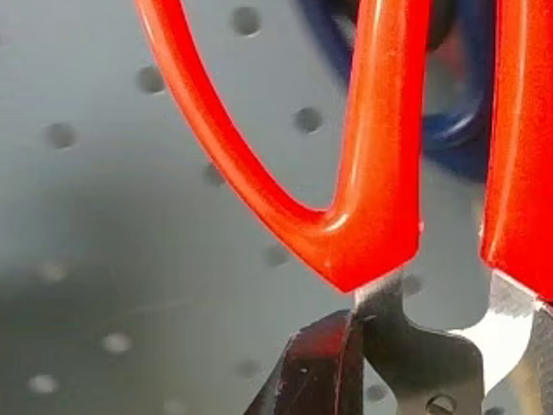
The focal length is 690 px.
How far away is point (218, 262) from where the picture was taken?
0.182m

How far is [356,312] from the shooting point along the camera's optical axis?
0.098 meters

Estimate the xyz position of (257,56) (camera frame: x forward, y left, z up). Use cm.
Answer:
(15.8, 0.4, 3.3)

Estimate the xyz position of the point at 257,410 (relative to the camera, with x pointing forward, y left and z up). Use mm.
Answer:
(77, 2, -23)

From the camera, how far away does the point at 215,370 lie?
197 millimetres

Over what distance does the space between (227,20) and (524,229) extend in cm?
9.2

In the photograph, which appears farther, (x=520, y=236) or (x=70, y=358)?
(x=70, y=358)

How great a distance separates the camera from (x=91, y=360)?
19.8 centimetres

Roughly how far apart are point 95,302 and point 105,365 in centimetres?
2.1

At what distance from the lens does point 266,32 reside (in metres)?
0.155

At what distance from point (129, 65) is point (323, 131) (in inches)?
1.81

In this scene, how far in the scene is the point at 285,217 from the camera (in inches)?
3.81

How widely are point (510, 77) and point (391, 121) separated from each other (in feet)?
0.053

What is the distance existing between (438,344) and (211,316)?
0.330 ft

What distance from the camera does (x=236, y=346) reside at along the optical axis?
19.3cm

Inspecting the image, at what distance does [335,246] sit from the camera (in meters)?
0.095

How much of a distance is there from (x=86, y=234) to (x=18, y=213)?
0.056 ft

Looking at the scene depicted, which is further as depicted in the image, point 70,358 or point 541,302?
point 70,358

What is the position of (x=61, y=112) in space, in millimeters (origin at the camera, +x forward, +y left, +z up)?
(172, 49, 22)

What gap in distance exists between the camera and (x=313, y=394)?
7.5 cm
